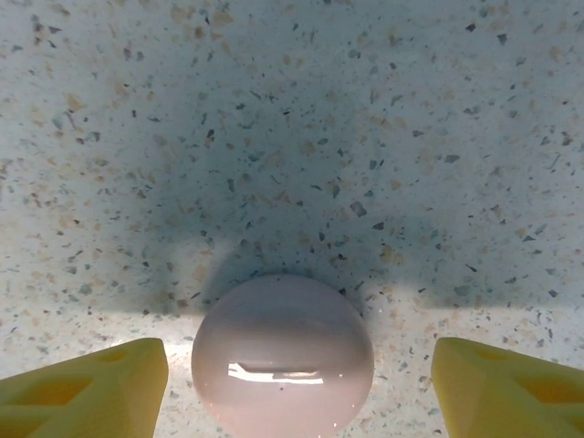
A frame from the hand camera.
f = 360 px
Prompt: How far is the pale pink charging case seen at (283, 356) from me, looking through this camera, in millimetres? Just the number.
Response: 89

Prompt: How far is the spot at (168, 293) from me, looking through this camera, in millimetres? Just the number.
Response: 106

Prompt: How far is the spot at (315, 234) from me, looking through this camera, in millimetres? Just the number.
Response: 101

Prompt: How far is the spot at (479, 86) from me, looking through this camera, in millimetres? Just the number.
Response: 91

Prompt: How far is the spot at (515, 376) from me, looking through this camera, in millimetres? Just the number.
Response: 69

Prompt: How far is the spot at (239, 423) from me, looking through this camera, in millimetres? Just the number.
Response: 95

